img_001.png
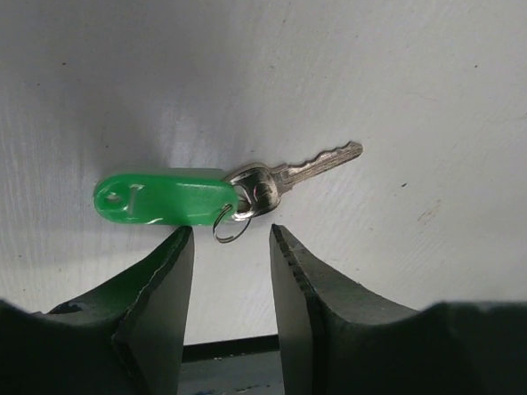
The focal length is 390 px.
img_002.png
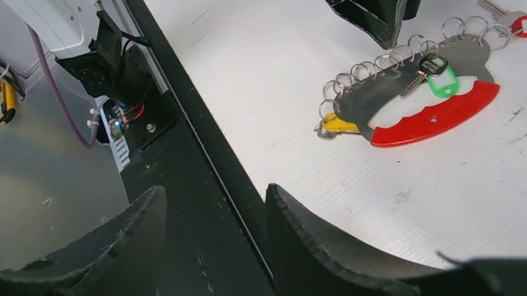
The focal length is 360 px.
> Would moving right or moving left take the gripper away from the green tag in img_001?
right
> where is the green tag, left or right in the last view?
right
